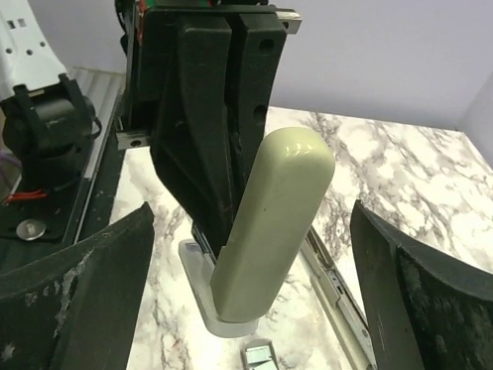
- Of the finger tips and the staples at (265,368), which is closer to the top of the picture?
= the finger tips
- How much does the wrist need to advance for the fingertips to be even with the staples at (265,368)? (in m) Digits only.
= 0.015
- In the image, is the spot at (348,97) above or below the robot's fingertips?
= above
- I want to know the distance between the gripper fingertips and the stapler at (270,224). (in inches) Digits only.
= 0.4
